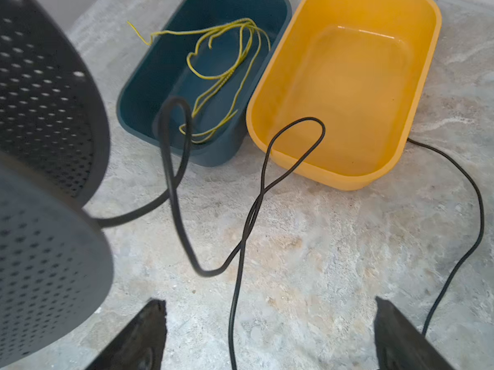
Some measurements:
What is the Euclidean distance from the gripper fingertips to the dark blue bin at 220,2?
0.428 m.

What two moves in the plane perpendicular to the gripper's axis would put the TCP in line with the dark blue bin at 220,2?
Left by 0.066 m, up by 0.095 m.

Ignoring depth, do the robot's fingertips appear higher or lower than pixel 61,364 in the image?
Higher.

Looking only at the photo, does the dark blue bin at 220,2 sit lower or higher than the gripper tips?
Higher.

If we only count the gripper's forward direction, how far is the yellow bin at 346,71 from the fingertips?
0.322 m.

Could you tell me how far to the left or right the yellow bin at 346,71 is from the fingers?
Right by 0.111 m.

